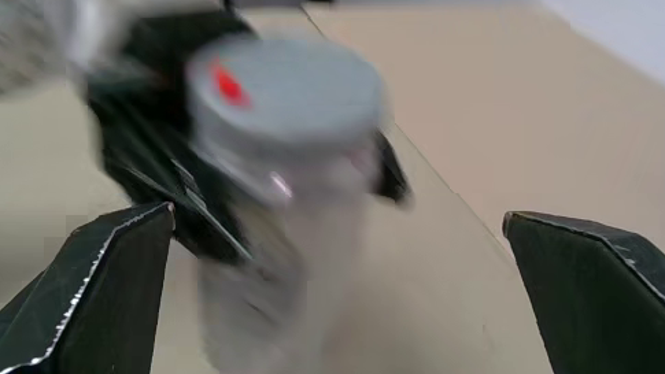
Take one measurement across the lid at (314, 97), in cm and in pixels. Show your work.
Actual size ≈ 5.1 cm
Edges: (189, 97), (383, 97)
Size in the image = 383 - 189 = 194 px
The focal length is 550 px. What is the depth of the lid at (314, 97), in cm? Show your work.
Distance from the camera = focal length × actual size / size in the image = 550 × 5.1 / 194 = 14.5 cm
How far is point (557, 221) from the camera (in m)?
0.088
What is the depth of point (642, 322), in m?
0.066
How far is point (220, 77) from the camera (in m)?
0.148
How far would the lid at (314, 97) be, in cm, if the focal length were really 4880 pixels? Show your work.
Distance from the camera = focal length × actual size / size in the image = 4880 × 5.1 / 194 = 128.3 cm
